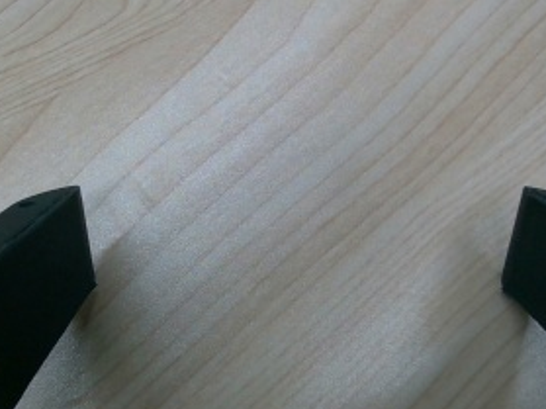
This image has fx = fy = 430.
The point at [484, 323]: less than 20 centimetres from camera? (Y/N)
Y
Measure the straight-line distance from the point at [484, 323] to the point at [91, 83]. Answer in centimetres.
around 11.5 centimetres
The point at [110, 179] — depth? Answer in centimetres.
around 10.4 centimetres
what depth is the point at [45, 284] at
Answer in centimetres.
around 6.8 centimetres
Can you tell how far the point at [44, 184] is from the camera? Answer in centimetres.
around 10.3 centimetres
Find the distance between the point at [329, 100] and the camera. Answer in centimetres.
around 11.5 centimetres
